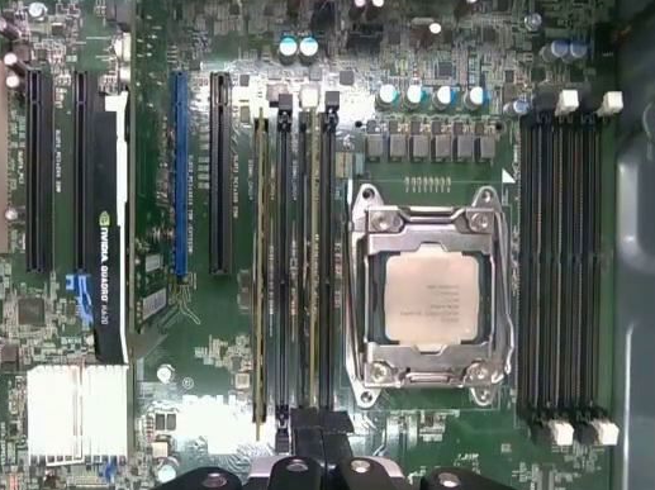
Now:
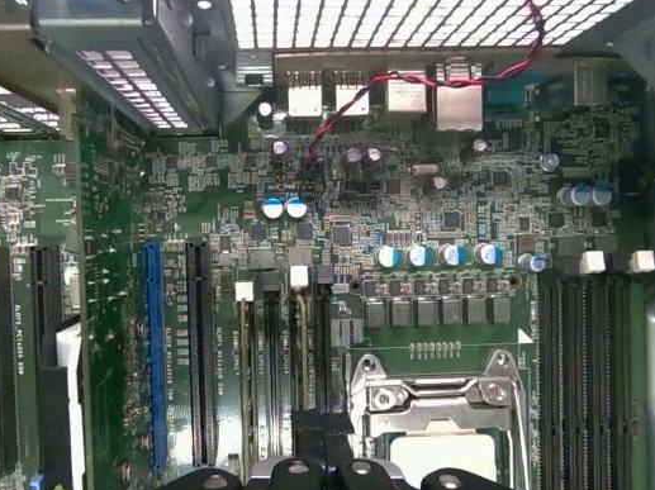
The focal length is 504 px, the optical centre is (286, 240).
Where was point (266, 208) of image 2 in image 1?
[282, 46]
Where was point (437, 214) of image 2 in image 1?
[432, 64]
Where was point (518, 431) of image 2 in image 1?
[500, 259]
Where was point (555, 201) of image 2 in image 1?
[537, 58]
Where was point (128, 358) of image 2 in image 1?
[161, 146]
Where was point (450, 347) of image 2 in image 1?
[441, 183]
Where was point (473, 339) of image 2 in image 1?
[462, 177]
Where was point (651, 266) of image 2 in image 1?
[619, 104]
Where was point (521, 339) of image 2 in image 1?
[504, 179]
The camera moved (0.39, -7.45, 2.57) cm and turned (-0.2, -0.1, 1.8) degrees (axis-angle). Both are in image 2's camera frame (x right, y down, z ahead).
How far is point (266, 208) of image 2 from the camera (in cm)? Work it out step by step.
In image 1: (282, 46)
Lens distortion: small
Corrected for the turn = (282, 46) rotated by (0.2, 0.1, -1.8) degrees = (277, 44)
Disparity in y = 44 - 208 = -164 px
Pixels from centre = 44 - 240 = -196 px
Depth = (focal length * move down - pixels from centre * move ahead) / disparity = (504 * (-7.45) - (-196) * 2.57) / (-164) = (-3754.8 - (-503.72)) / (-164) = -3251.08 / (-164) = 19.8 cm
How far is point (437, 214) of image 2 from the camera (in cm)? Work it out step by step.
In image 1: (432, 64)
Lens distortion: small
Corrected for the turn = (432, 64) rotated by (0.2, 0.1, -1.8) degrees = (427, 57)
Disparity in y = 57 - 214 = -157 px
Pixels from centre = 57 - 240 = -183 px
Depth = (focal length * move down - pixels from centre * move ahead) / disparity = (504 * (-7.45) - (-183) * 2.57) / (-157) = (-3754.8 - (-470.31)) / (-157) = -3284.49 / (-157) = 20.9 cm
